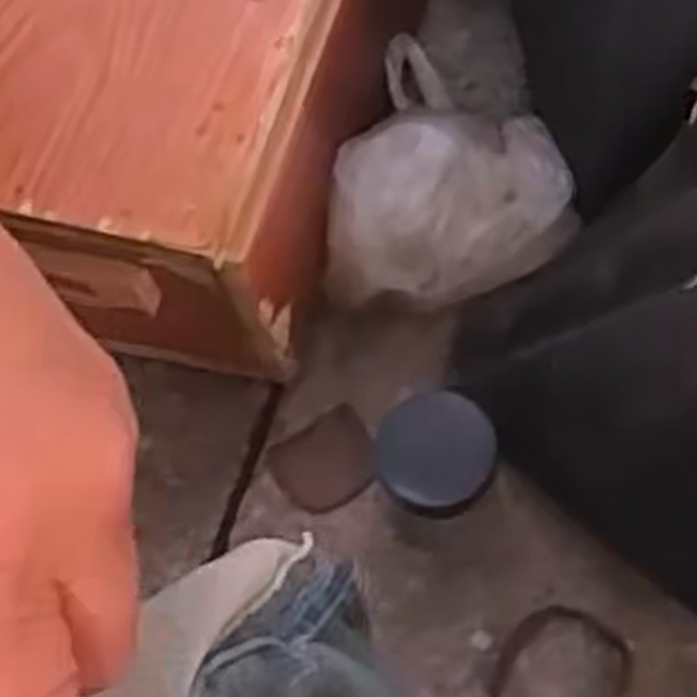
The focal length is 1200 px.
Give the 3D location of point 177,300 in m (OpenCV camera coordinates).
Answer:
(-0.089, -0.026, 0.645)

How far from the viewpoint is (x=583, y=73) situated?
69.7cm

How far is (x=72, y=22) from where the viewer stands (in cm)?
62.7

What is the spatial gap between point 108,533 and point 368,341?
54.1cm

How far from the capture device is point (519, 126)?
70.2 centimetres

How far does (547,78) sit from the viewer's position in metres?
0.72

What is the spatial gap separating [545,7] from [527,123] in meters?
0.07

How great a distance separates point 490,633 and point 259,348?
0.654ft

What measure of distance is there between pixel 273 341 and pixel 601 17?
0.840ft

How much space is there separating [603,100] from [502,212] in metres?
0.10

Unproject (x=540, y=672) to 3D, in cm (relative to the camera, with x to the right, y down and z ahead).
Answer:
(10.3, 17.1, 65.6)

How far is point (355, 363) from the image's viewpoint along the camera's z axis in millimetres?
748

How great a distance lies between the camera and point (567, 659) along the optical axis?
658mm

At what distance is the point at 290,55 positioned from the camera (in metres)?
0.61

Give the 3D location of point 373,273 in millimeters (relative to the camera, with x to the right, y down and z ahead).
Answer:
(15, -43, 688)

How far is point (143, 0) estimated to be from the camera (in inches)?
24.66

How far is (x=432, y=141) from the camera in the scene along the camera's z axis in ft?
2.31

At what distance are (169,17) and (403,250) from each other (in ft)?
0.59
